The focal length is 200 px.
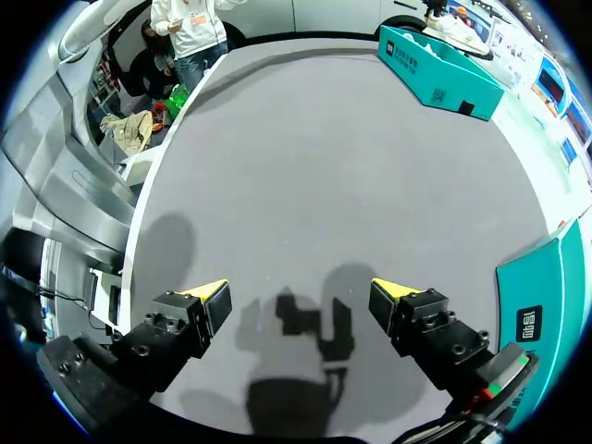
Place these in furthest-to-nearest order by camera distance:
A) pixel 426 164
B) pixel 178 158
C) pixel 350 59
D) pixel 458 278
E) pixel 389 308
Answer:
pixel 350 59
pixel 178 158
pixel 426 164
pixel 458 278
pixel 389 308

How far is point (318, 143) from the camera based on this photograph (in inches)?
12.39

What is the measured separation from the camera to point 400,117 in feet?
1.119

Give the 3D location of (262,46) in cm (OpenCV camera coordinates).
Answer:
(-17.3, -75.6, 64.2)

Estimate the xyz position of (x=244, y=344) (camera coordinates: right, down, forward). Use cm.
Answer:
(-6.7, 15.8, 19.0)

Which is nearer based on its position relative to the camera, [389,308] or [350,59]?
[389,308]

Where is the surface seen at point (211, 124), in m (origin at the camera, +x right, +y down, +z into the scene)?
(-0.199, -0.198, 0.376)

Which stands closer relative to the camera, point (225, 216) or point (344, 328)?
point (344, 328)

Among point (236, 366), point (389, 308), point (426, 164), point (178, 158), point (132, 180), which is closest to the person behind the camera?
point (389, 308)

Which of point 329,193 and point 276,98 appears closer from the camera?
point 329,193

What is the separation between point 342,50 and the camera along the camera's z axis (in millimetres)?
549

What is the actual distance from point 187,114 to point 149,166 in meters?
0.433

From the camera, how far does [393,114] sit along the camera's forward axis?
346 mm

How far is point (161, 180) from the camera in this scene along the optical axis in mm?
320

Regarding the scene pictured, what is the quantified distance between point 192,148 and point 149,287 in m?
0.279

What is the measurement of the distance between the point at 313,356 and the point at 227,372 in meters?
0.113

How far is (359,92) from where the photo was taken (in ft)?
1.276

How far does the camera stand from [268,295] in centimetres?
21.7

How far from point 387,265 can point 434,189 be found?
0.155 metres

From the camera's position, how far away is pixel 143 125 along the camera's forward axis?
1.150 metres

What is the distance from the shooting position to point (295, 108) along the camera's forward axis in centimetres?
36.7

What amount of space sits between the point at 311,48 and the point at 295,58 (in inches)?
5.71

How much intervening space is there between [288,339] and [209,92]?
0.627 m
